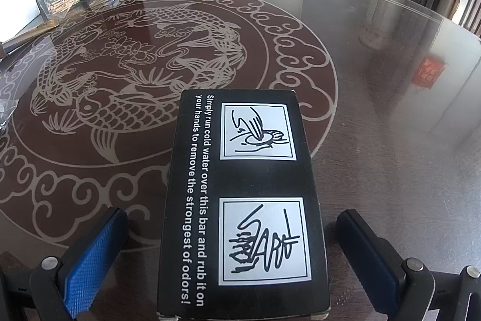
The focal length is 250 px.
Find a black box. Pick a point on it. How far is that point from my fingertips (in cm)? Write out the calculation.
Where the fingertips would meet: pixel (232, 208), depth ≈ 12.9 cm
Black box: pixel (243, 252), depth ≈ 7.5 cm
Ahead = object depth − fingertip depth = 7.5 − 12.9 = -5.4 cm
Right of the fingertips ≈ 0.3 cm
Down from the fingertips ≈ 0.0 cm
Distance = √(ahead² + right² + down²) = √((-5.4)² + 0.3² + 0.0²) = 5.4 cm
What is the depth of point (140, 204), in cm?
12.0
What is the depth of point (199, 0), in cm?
26.6
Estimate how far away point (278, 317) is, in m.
0.062
